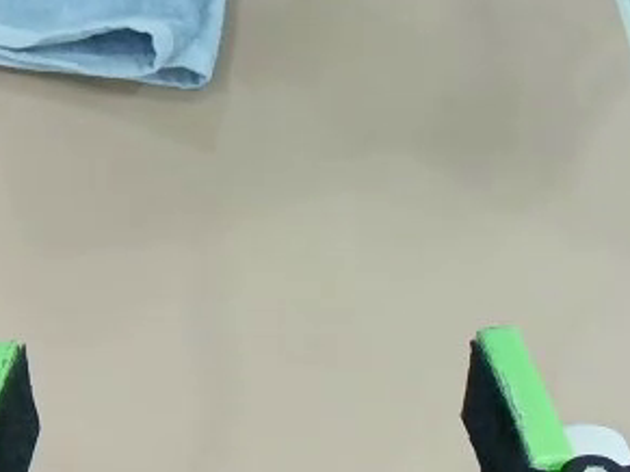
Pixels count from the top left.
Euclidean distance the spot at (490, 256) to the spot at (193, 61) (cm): 22.2
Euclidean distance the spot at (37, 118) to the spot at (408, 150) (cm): 23.5
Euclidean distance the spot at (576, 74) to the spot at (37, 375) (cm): 42.5
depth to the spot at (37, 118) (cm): 46.2
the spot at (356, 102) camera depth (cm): 51.0
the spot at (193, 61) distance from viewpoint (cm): 48.3
